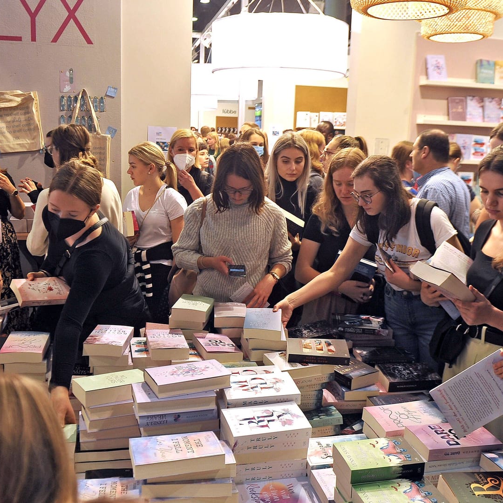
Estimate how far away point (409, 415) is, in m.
1.982
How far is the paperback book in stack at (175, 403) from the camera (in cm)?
183.9
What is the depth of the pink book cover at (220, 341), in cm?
238.3
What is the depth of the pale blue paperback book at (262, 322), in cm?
242.2
